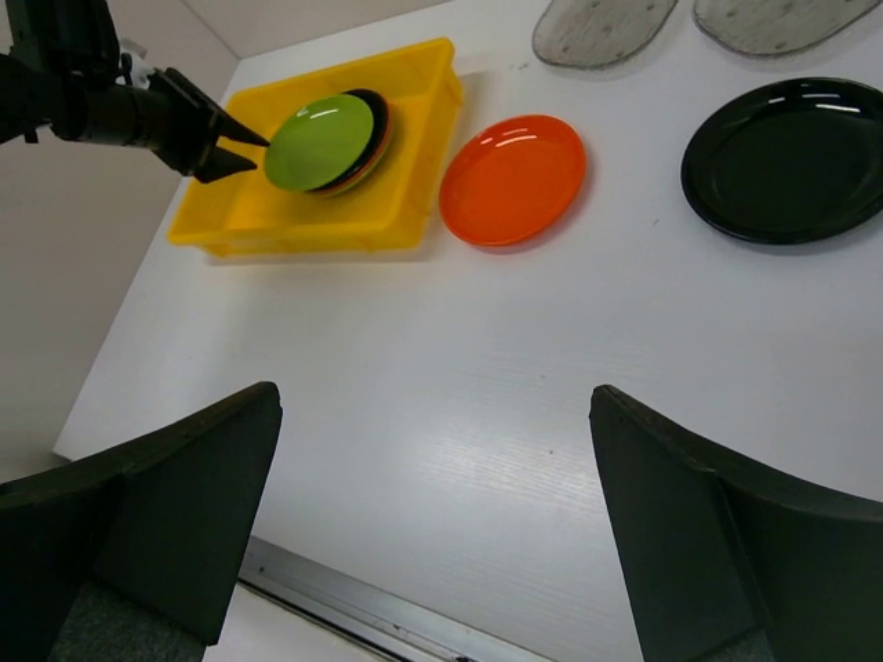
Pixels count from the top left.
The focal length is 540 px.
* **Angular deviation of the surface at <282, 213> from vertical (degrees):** 90
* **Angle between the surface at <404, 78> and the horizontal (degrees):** 86
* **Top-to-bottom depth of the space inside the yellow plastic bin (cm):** 5.8
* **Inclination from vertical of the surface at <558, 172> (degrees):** 87
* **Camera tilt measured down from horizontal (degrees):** 53
